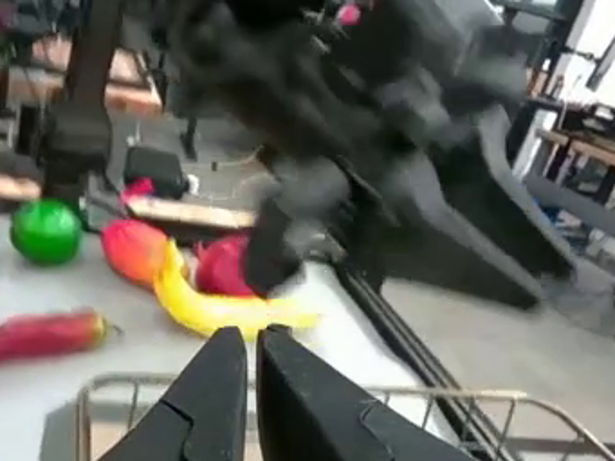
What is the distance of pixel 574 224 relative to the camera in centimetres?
375.1

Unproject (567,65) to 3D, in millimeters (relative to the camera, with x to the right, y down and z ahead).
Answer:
(1751, -1127, 4438)

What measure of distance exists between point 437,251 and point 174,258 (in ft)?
1.133

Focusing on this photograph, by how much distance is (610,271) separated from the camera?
3505 mm

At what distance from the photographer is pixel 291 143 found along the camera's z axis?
26.5cm

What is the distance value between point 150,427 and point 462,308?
305.0 cm

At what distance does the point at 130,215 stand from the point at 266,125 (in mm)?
514

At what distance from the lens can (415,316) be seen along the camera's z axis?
9.123ft

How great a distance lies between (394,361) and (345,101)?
0.408 m

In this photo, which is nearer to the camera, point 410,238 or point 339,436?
point 339,436

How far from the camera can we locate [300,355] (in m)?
0.092

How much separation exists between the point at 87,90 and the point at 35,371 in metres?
0.319

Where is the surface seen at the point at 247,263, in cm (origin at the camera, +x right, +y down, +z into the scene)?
(-2.4, 1.3, 22.7)

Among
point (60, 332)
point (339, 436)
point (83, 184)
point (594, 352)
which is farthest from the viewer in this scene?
point (594, 352)

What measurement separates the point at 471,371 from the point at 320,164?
2354 mm

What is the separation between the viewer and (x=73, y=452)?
14.57 inches

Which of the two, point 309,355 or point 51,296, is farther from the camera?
point 51,296

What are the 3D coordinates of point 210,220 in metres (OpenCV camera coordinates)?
(-0.137, -0.014, 0.812)

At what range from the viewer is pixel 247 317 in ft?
1.848

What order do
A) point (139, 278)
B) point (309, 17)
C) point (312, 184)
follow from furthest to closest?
point (139, 278) > point (309, 17) > point (312, 184)

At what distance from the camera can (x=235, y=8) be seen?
29.0 centimetres

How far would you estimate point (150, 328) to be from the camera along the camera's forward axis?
539mm

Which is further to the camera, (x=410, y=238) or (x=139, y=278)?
(x=139, y=278)
